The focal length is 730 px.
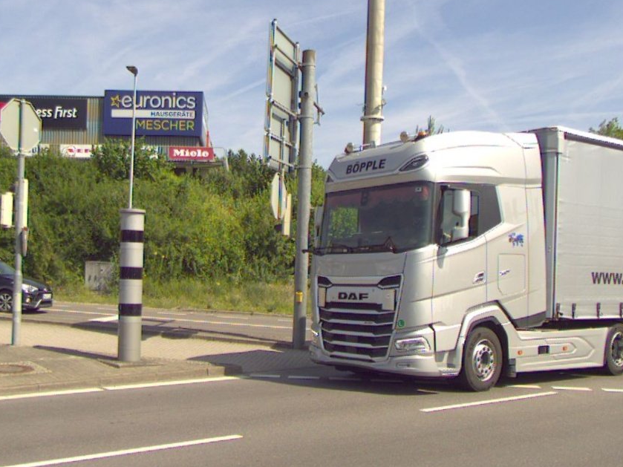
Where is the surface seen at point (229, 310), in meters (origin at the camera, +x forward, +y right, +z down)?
(24.87, -2.80, 2.53)

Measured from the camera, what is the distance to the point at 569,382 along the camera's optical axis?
1204 centimetres

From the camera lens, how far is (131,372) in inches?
432

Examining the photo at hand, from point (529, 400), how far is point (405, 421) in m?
2.49

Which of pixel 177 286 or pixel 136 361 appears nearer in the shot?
pixel 136 361

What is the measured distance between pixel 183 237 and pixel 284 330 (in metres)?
13.8

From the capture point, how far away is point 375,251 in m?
11.7

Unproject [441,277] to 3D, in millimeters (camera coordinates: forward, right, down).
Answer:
(11029, 1825, 624)

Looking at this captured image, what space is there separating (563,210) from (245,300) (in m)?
16.8

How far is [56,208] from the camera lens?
99.6ft

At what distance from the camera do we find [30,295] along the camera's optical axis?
62.5 ft

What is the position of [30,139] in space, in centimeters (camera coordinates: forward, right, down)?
(1327, -528, -173)

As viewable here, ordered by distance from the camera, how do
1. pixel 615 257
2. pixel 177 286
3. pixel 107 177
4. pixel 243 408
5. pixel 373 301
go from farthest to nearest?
1. pixel 107 177
2. pixel 177 286
3. pixel 615 257
4. pixel 373 301
5. pixel 243 408

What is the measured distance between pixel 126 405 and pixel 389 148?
5.92 metres

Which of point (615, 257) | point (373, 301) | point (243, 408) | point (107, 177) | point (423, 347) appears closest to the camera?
point (243, 408)

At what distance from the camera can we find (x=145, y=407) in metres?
8.57

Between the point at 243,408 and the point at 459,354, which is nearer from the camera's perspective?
the point at 243,408

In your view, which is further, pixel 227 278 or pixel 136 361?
pixel 227 278

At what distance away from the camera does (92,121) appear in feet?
166

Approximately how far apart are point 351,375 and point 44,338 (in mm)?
6375

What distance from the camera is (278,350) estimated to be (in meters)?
14.6

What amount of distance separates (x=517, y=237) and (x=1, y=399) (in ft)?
26.4

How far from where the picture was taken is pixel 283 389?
10302 millimetres
